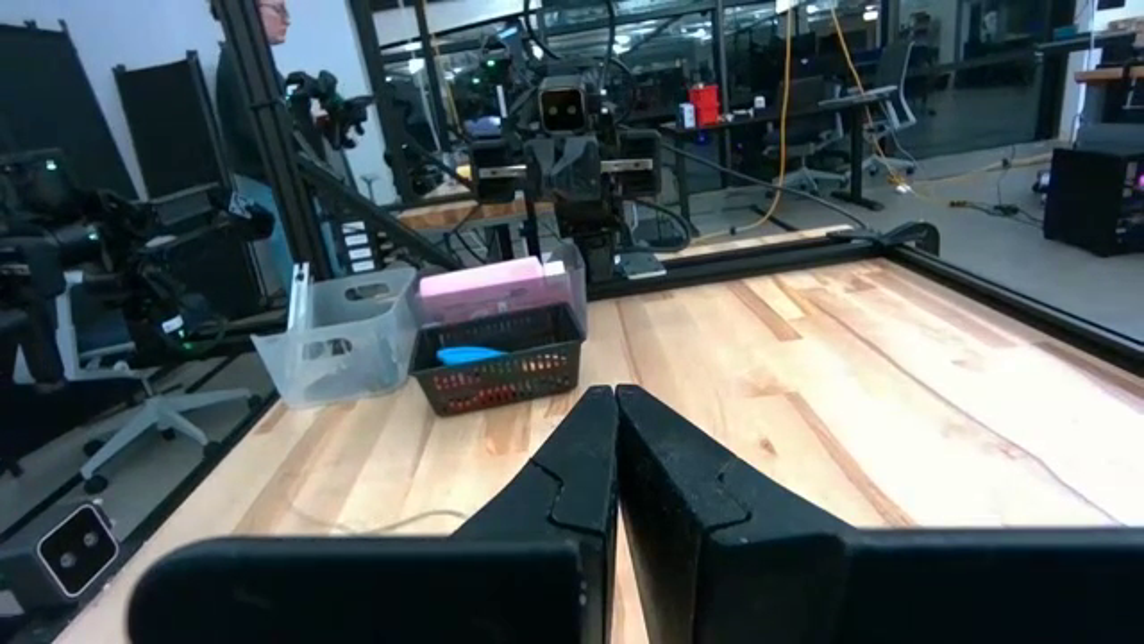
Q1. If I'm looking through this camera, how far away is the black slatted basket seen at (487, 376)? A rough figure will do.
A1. 51 centimetres.

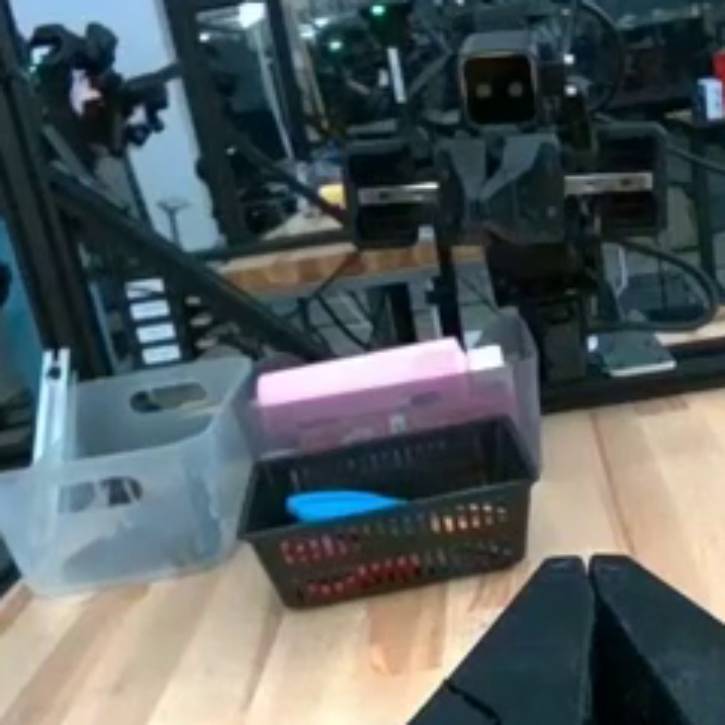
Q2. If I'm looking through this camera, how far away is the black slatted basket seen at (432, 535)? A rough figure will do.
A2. 51 centimetres.

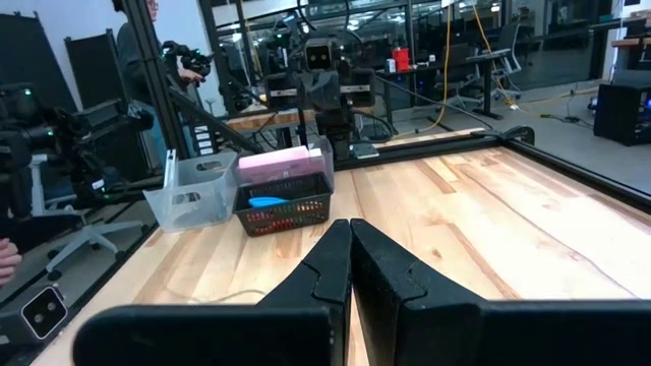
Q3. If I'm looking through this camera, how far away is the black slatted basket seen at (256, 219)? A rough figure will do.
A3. 50 centimetres.

